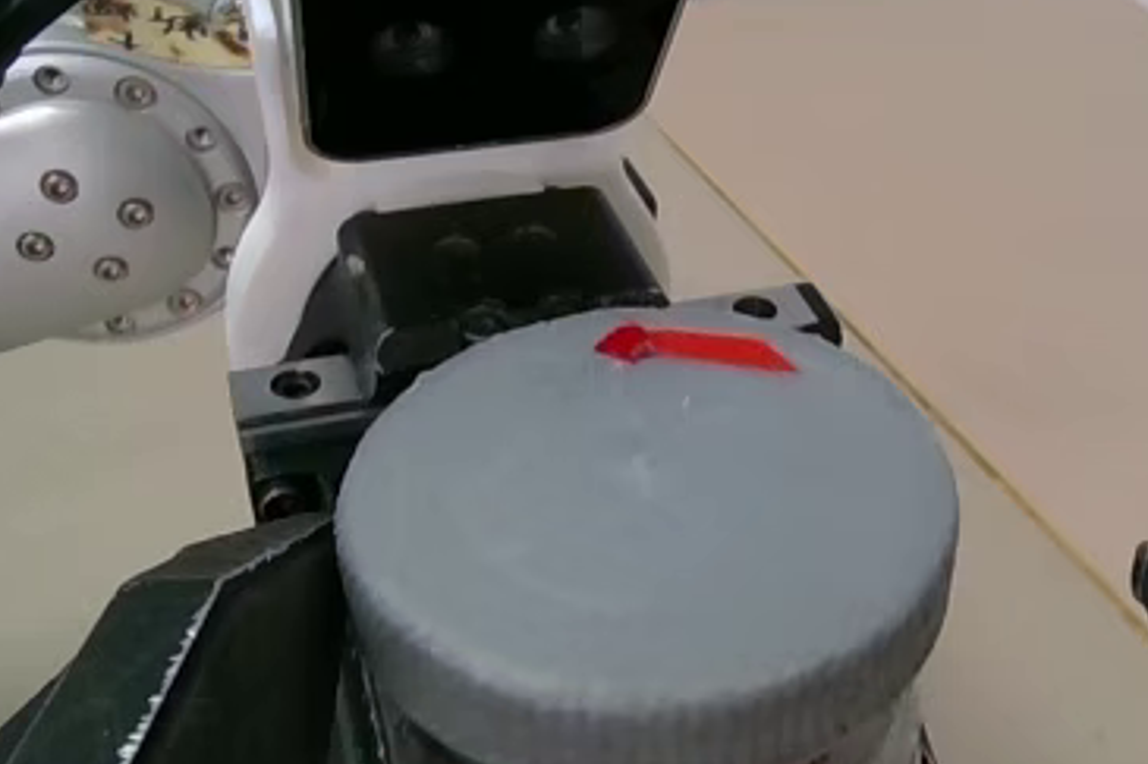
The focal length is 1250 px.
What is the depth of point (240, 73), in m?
0.20
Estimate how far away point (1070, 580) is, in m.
0.39
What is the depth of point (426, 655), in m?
0.08
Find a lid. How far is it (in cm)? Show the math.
Pixel: (652, 554)
Edge pixels: (337, 517), (943, 587)
Apparent size = sqrt((943 - 337)^2 + (587 - 517)^2) = 610 px
Actual size: about 4.5 cm
Depth = focal length * actual size / apparent size = 1250 * 4.5 / 610 = 9.2 cm
